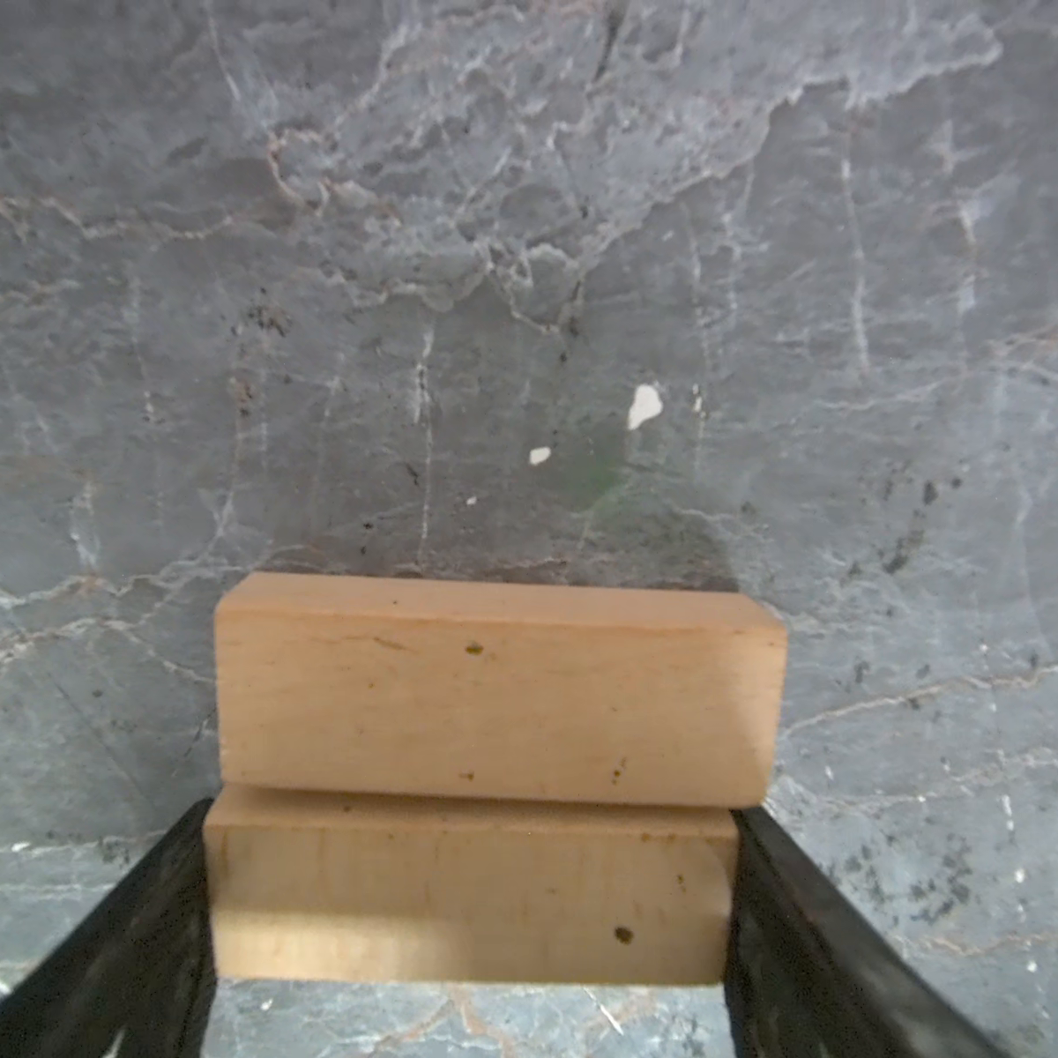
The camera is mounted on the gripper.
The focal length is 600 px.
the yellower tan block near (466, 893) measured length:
7.2 centimeters
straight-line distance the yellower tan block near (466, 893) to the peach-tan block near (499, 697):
2.7 centimeters
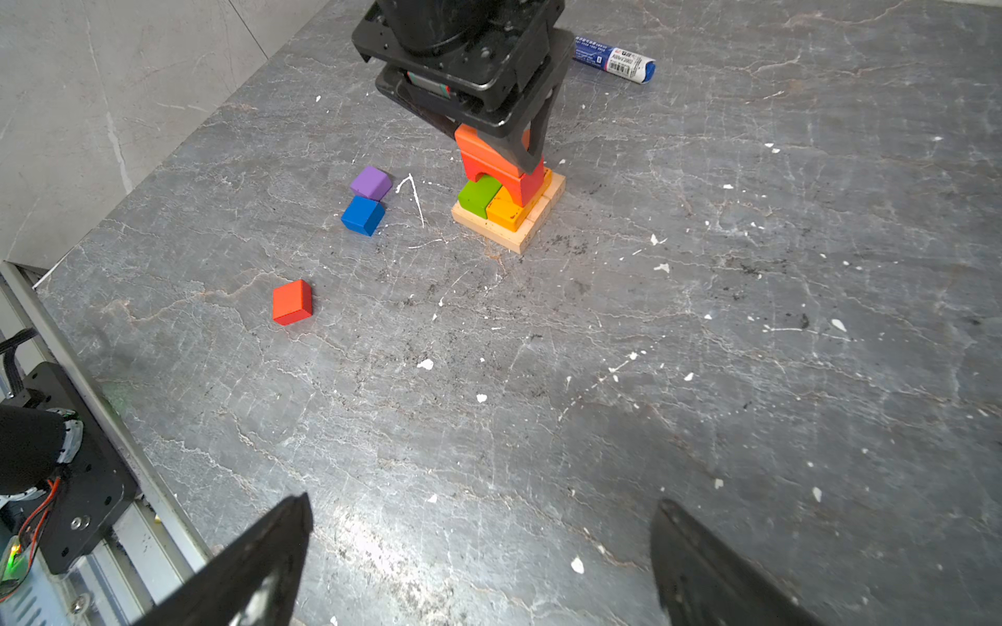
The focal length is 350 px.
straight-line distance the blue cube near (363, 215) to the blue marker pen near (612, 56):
28.7 centimeters
